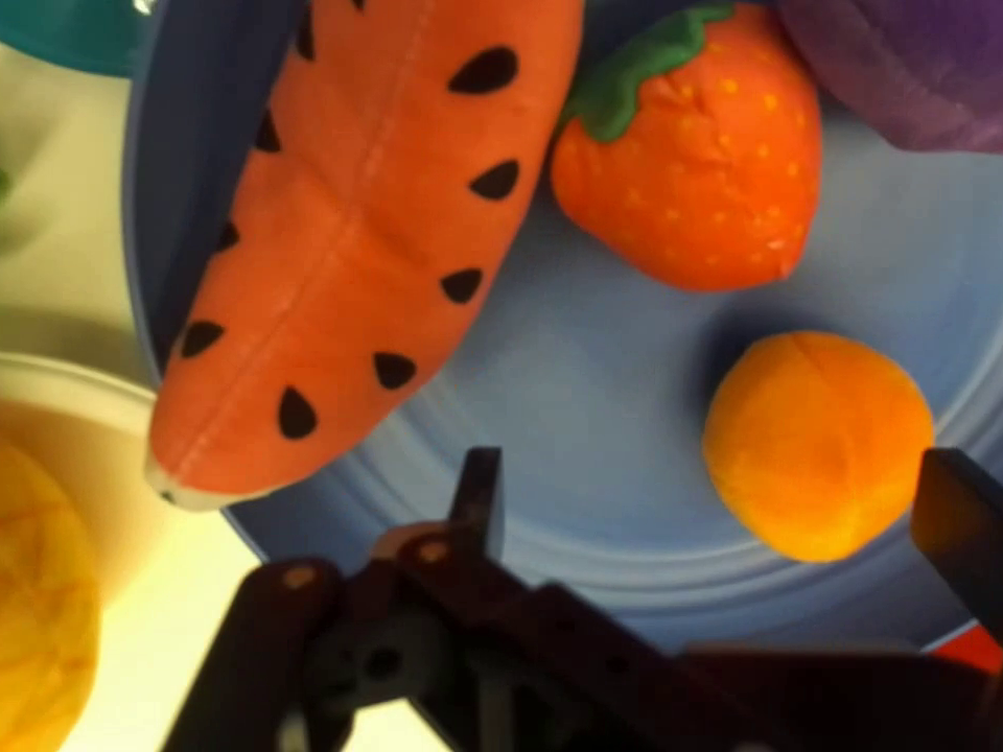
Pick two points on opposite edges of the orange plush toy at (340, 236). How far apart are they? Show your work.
Real size: about 5.2 cm
Opposite edges: (236, 194), (485, 296)
Apparent size = sqrt((485 - 236)^2 + (296 - 194)^2) = 269 px
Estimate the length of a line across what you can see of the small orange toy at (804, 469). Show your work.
Real size: about 5.5 cm
Opposite edges: (776, 549), (851, 341)
Apparent size = sqrt((851 - 776)^2 + (549 - 341)^2) = 221 px
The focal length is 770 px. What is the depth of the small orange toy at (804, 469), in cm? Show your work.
Distance = focal length * real size / apparent size = 770 * 5.5 / 221 = 19.2 cm
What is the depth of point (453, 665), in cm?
11.1
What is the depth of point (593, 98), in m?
0.147
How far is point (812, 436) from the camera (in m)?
0.175
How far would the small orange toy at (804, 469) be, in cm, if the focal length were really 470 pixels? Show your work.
Distance = focal length * real size / apparent size = 470 * 5.5 / 221 = 11.7 cm
